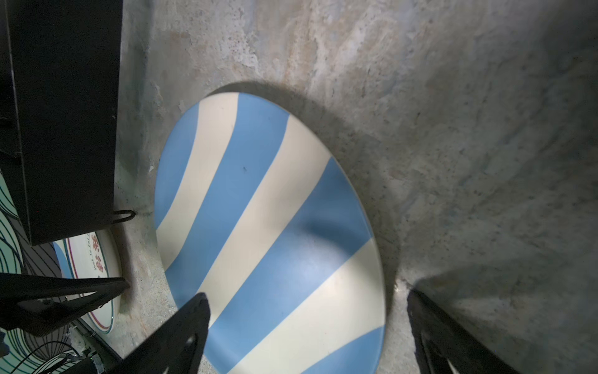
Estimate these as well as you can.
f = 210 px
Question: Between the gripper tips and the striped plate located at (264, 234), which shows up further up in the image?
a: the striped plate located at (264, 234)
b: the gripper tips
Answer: a: the striped plate located at (264, 234)

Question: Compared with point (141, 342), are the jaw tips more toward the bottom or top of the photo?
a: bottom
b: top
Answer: b: top

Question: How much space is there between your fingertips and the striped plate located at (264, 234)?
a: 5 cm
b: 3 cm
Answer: a: 5 cm

